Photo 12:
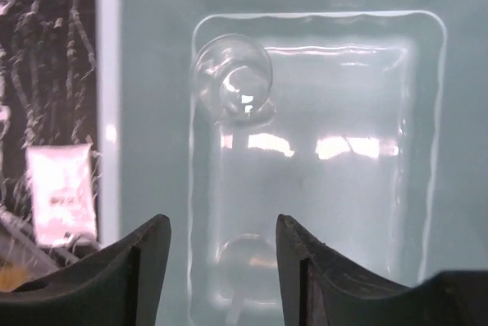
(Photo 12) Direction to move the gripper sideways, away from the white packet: right.
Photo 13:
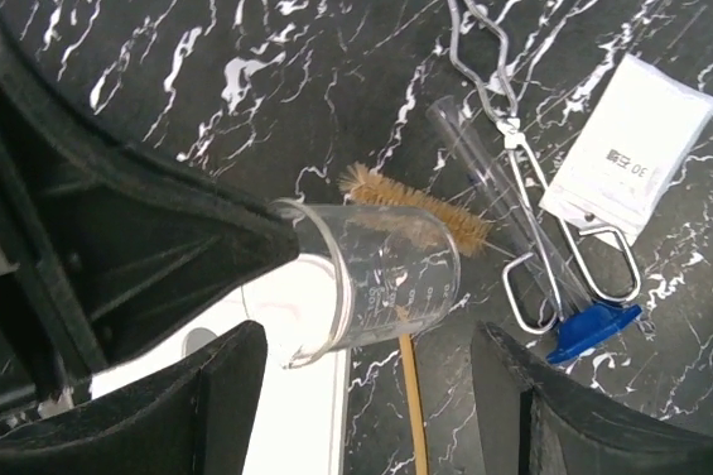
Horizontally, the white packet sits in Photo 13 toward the right.
